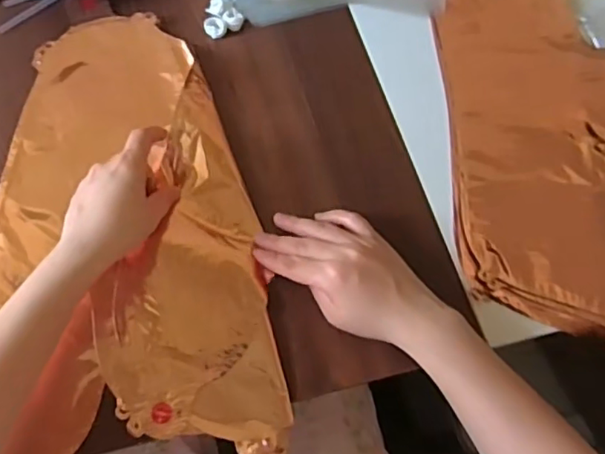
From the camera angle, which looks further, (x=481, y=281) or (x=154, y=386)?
(x=481, y=281)

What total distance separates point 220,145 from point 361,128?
132 millimetres

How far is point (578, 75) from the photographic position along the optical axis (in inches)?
23.22

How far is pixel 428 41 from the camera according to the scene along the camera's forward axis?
1.915ft

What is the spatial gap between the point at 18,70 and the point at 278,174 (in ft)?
0.85

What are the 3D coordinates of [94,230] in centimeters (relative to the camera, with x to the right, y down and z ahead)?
(-14.7, 0.3, 39.5)

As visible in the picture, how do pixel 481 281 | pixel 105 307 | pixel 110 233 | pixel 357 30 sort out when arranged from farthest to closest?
pixel 357 30
pixel 481 281
pixel 105 307
pixel 110 233

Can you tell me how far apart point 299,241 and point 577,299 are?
236 mm

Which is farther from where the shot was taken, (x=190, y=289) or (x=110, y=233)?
(x=190, y=289)

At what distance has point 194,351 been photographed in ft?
1.44

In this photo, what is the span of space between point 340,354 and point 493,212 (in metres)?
0.19

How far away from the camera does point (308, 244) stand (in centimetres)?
45.7

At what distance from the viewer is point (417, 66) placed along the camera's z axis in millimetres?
573

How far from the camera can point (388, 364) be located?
0.45 meters

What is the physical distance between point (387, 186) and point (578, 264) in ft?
0.56

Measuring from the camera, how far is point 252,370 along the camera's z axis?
43.8 cm

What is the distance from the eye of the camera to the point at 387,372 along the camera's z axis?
1.476 ft

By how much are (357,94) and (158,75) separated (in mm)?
187

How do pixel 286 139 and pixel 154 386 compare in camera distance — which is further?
pixel 286 139

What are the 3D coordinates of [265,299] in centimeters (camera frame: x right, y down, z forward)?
(-3.1, 5.8, 46.3)

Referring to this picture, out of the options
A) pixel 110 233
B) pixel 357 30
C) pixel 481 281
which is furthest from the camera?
pixel 357 30

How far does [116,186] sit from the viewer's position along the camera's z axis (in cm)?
41.4

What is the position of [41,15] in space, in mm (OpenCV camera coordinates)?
(-254, -206, 537)
